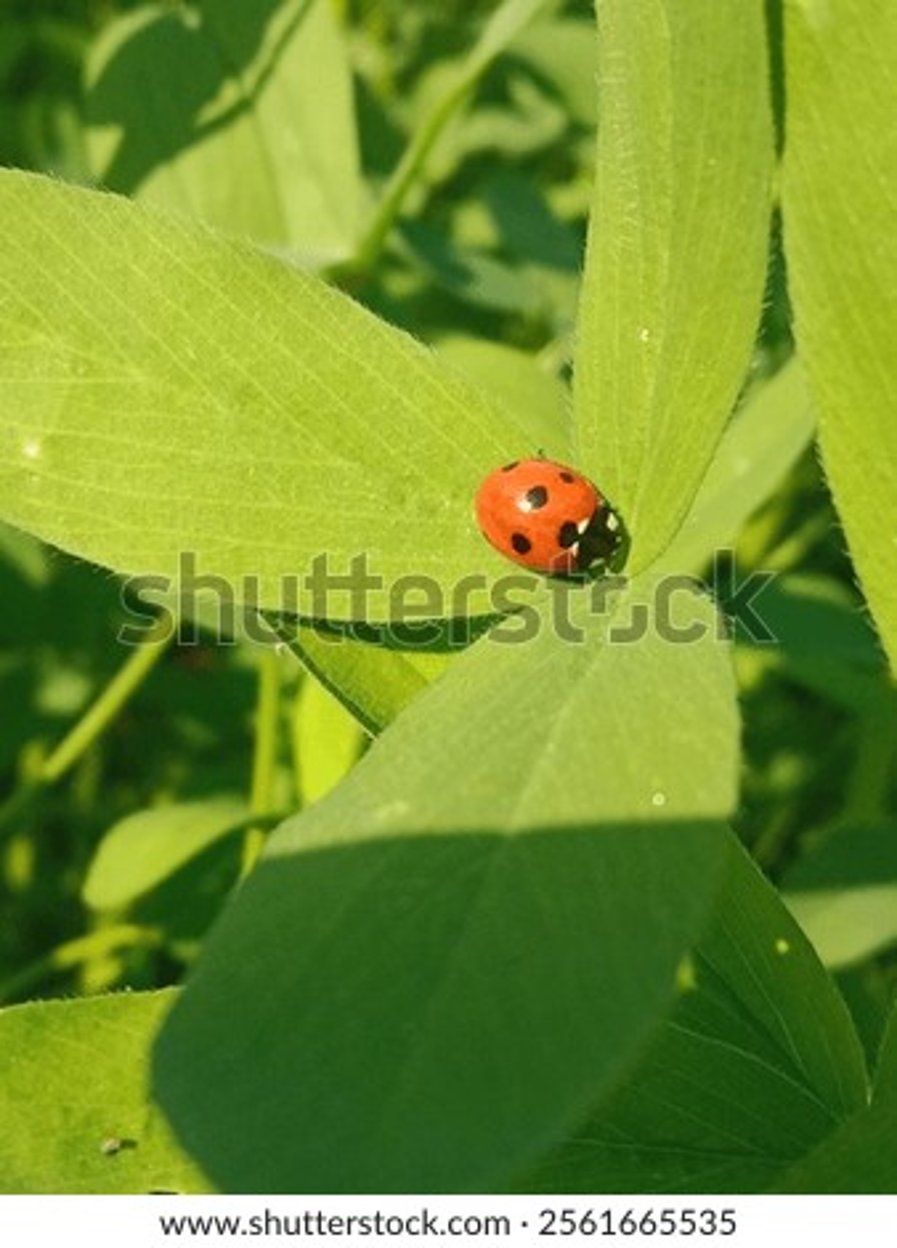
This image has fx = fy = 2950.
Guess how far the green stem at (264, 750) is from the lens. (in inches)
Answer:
7.4
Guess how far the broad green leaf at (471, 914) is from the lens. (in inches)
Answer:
4.3
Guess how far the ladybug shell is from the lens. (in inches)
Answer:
5.1
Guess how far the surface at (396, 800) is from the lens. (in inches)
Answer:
4.5
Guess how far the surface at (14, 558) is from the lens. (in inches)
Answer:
8.7
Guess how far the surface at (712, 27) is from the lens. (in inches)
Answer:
4.8
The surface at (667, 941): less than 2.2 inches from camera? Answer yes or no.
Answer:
no
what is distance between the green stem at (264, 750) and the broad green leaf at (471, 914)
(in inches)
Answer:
3.1
